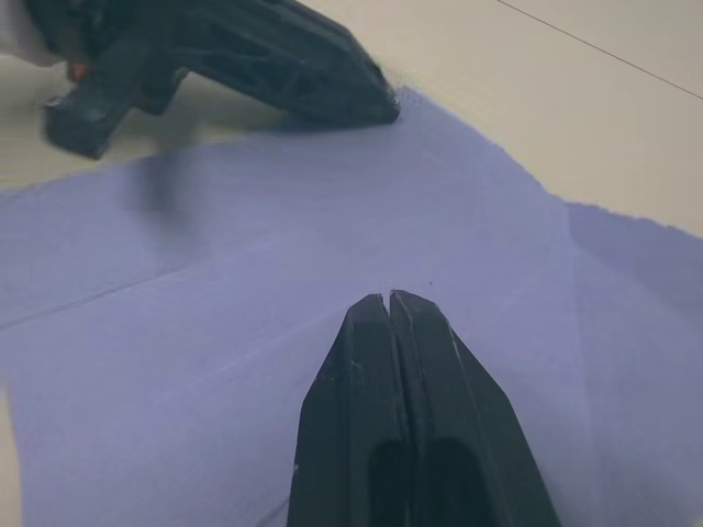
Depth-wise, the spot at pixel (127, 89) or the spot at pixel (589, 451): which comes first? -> spot at pixel (589, 451)
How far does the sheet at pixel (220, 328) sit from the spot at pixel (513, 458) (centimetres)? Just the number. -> 7.2
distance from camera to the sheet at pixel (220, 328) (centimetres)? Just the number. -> 10.4
